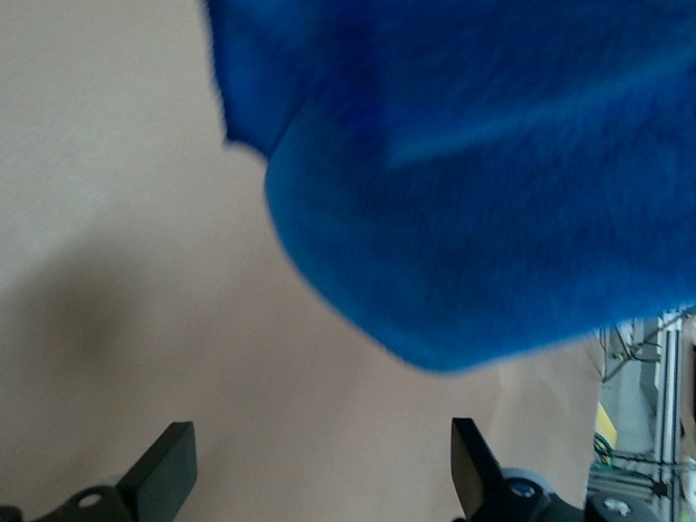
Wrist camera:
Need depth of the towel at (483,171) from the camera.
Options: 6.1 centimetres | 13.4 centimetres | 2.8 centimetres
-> 13.4 centimetres
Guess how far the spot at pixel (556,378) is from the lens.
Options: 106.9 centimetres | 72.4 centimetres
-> 72.4 centimetres
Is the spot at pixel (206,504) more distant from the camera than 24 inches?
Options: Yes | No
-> No
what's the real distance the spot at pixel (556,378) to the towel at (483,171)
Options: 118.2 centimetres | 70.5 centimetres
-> 70.5 centimetres
